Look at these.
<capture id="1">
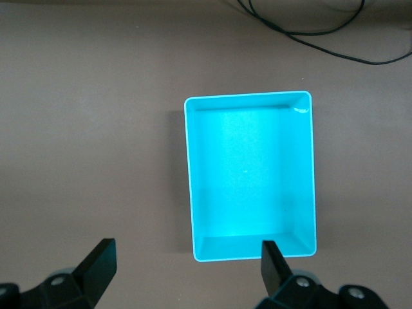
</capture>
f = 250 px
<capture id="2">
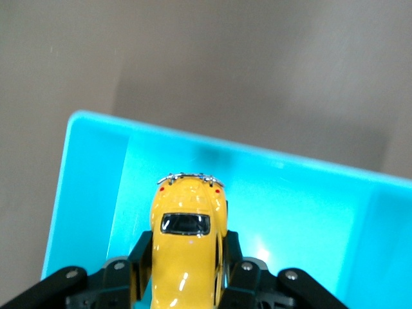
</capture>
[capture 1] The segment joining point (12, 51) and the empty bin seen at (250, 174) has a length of 0.617 metres.
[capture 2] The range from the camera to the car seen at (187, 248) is 0.127 metres.
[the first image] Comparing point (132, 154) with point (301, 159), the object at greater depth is point (132, 154).
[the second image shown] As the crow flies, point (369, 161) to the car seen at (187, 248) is 0.248 metres.
